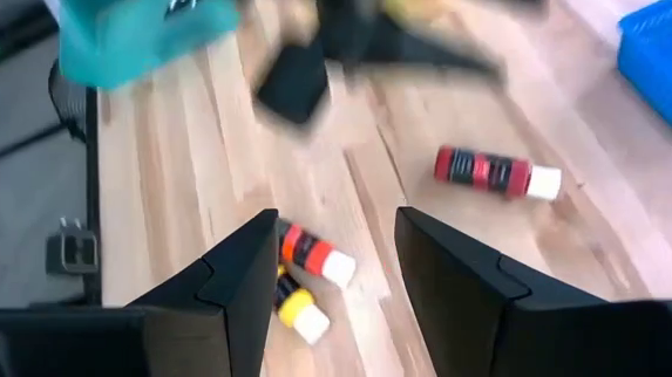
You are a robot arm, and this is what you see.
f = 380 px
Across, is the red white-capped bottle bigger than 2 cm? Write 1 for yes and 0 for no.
1

